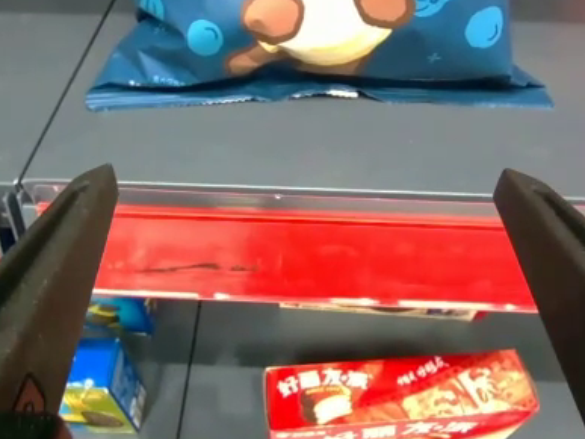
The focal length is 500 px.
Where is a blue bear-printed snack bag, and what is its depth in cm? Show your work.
Position in the image: (292, 11)
Edge pixels: (140, 17), (507, 13)
Size in pixels = √((507 - 140)² + (17 - 13)²) = 367 px
True size ≈ 15.8 cm
Distance = focal length × true size / size in pixels = 500 × 15.8 / 367 = 21.5 cm
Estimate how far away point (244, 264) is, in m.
0.203
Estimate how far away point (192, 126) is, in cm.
22.3
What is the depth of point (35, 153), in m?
0.212
